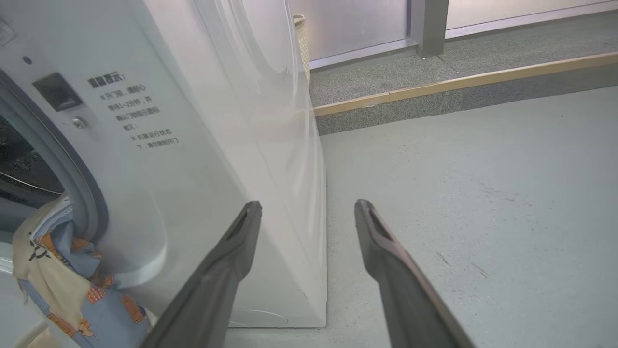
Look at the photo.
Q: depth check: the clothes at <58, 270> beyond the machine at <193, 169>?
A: yes
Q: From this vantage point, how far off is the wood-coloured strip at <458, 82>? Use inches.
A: 26.8 in
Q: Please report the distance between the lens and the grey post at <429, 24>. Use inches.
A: 29.5 in
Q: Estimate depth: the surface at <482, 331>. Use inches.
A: 13.7 in
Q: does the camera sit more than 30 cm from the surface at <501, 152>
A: yes
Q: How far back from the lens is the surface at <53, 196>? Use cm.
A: 32.0 cm
